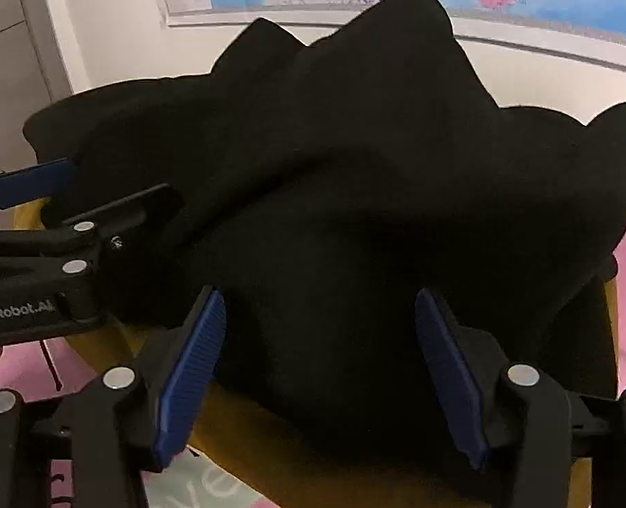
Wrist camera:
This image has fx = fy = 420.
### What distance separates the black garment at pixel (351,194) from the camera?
It's roughly 119 millimeters from the lens.

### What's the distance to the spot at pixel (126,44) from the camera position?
The depth is 683 millimeters.

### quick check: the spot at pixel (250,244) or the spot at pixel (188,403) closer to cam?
The closer one is the spot at pixel (188,403).

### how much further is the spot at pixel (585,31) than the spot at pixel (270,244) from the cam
55 millimeters farther.

